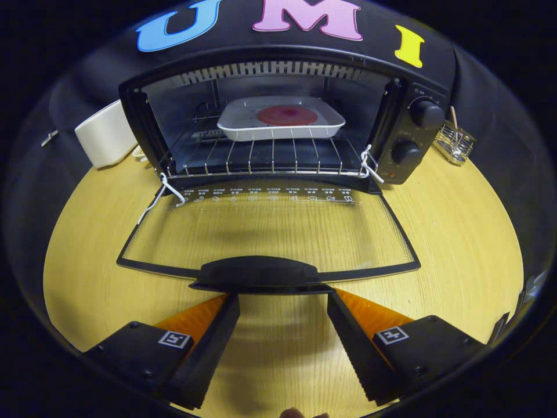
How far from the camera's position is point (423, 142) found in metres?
0.166

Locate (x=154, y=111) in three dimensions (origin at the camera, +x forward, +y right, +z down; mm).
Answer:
(142, -131, -120)

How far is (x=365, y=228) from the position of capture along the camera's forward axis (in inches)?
8.29

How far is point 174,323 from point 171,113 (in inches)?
9.82

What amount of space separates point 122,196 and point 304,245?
31.1 centimetres

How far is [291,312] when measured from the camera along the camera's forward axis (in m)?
0.152

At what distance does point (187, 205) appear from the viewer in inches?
9.02

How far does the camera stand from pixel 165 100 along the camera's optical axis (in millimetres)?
158

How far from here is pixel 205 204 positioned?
9.08 inches

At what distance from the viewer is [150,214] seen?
0.220 m

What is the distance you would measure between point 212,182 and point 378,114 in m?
0.201

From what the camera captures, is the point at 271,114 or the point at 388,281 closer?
the point at 388,281

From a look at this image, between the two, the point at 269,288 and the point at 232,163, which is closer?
the point at 269,288

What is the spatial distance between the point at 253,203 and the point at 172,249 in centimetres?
11.7

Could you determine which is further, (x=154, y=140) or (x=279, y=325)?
(x=154, y=140)

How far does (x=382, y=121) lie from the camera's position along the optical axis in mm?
156

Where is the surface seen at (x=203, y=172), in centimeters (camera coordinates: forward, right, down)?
(20.0, -8.5, -4.8)

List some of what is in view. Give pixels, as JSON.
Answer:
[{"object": "wire rack", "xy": [261, 158]}, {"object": "wooden table", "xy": [458, 231]}, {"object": "black toaster oven", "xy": [278, 125]}, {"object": "white rounded container", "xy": [104, 136]}, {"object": "small wire basket", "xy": [455, 143]}]
